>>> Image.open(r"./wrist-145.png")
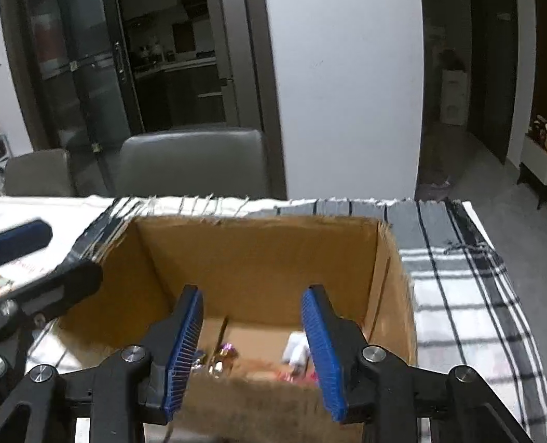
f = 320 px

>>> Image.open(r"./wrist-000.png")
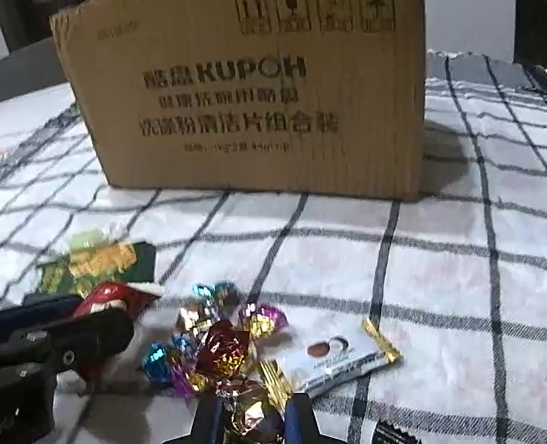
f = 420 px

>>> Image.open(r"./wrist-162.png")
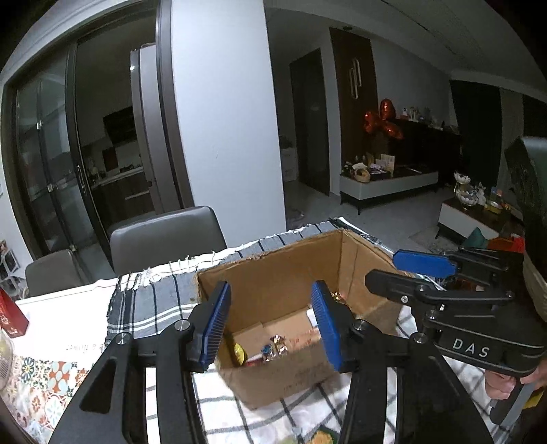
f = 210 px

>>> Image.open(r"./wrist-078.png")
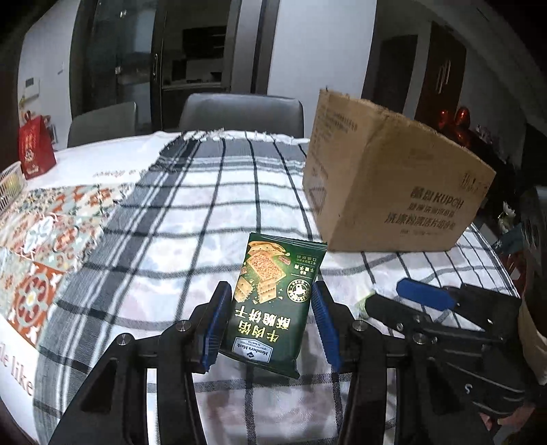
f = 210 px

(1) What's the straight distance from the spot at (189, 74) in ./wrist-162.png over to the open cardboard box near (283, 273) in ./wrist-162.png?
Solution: 122.8cm.
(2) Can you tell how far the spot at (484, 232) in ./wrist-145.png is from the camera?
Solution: 44.1cm.
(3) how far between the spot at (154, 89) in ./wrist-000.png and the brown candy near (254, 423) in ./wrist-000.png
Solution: 21.4cm.
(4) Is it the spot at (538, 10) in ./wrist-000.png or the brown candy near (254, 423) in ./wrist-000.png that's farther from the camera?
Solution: The spot at (538, 10) in ./wrist-000.png.
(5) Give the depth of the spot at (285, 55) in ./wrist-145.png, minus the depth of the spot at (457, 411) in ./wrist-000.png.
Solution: 98.4cm.
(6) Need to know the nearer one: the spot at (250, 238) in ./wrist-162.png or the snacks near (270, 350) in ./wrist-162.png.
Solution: The snacks near (270, 350) in ./wrist-162.png.
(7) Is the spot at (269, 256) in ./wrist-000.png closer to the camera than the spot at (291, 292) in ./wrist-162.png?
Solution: Yes.
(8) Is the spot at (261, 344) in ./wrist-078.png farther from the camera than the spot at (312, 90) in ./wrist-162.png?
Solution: No.
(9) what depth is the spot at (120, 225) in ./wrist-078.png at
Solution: 21.3cm.
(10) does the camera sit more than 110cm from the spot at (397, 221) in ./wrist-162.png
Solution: Yes.
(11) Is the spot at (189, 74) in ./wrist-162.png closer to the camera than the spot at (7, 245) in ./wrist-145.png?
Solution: No.
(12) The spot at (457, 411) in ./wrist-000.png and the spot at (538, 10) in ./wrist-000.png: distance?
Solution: 359.2cm.
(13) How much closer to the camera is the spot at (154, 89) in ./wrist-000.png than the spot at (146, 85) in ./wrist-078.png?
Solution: 164.4cm.
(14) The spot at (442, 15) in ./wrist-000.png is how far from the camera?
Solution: 114.9cm.
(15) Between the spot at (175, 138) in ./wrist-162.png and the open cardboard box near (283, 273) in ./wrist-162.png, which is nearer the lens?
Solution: The open cardboard box near (283, 273) in ./wrist-162.png.
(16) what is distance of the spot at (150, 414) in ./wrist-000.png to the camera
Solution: 15.9cm.
